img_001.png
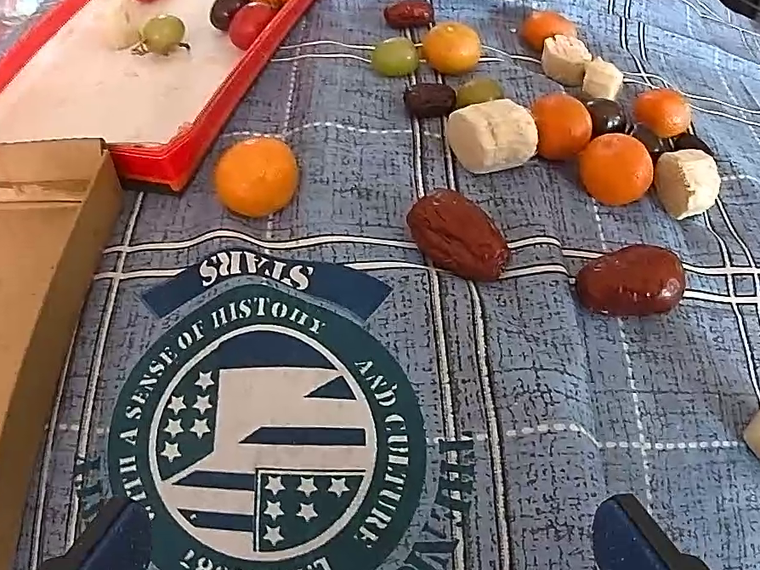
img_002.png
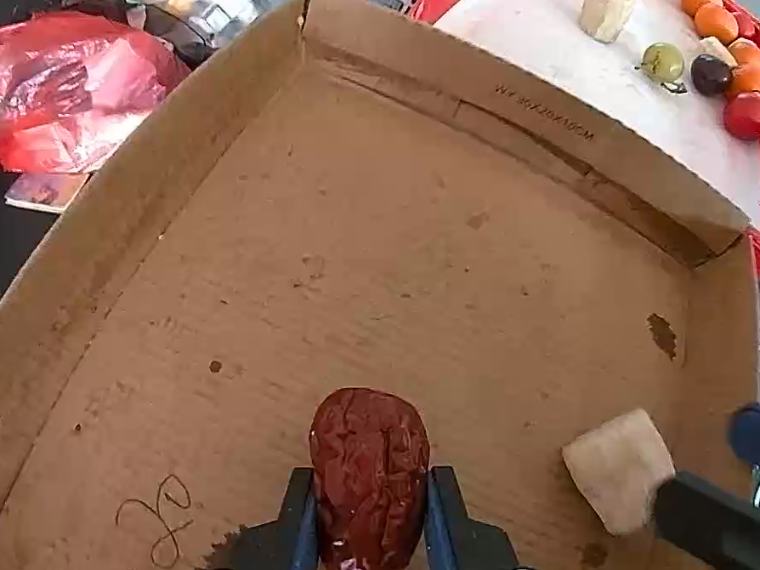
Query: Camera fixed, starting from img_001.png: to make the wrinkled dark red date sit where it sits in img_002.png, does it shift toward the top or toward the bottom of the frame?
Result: toward the bottom
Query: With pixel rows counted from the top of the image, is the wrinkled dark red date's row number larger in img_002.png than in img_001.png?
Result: yes
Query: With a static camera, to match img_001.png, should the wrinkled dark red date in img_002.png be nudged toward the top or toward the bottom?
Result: toward the top
